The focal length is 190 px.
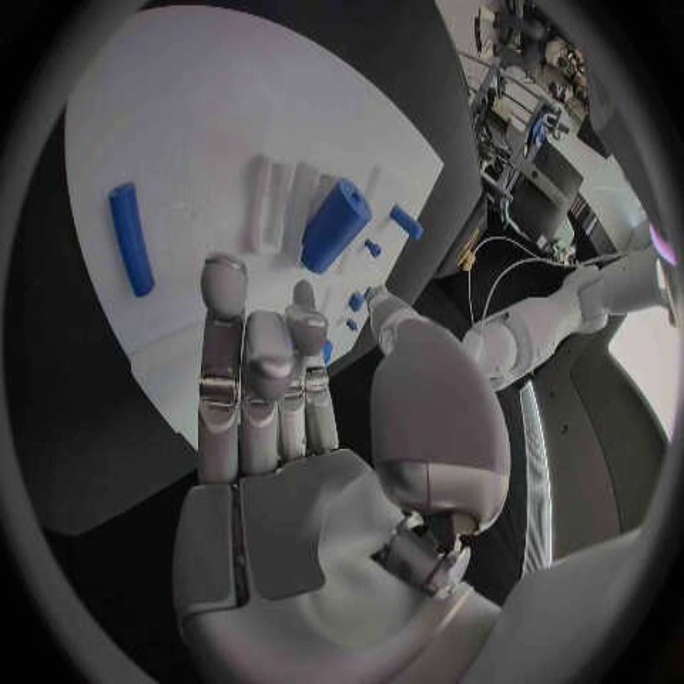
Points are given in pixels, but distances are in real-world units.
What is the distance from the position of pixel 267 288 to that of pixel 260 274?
0.68 inches

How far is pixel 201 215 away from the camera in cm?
8.9

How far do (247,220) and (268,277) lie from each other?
0.050 metres

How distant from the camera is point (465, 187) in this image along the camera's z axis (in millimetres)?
335

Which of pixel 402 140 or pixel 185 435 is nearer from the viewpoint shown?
pixel 402 140

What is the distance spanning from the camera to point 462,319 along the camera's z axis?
2133 millimetres

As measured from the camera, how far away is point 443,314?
2020 mm

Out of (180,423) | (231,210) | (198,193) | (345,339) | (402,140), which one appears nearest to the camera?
(198,193)

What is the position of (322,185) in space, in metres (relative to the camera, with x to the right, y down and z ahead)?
(-0.011, -0.098, 0.133)

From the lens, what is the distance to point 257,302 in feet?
0.546

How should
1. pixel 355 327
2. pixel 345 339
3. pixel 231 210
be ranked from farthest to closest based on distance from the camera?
pixel 345 339
pixel 355 327
pixel 231 210

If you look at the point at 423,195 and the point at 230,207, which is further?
the point at 423,195

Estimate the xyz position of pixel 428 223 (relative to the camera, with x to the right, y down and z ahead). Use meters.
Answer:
(0.179, -0.185, 0.322)

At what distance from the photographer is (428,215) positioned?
0.303 meters

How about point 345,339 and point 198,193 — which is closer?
point 198,193

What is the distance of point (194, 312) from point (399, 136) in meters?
0.227

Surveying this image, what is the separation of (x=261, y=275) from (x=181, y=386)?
0.122m

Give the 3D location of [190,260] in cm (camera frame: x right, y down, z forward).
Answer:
(-9.6, -4.3, 9.9)

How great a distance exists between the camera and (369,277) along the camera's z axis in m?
0.292

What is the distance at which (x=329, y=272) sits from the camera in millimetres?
215

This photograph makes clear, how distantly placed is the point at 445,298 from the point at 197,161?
269.7 cm

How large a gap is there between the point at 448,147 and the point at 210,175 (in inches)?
12.24

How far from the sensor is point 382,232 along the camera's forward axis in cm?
23.3
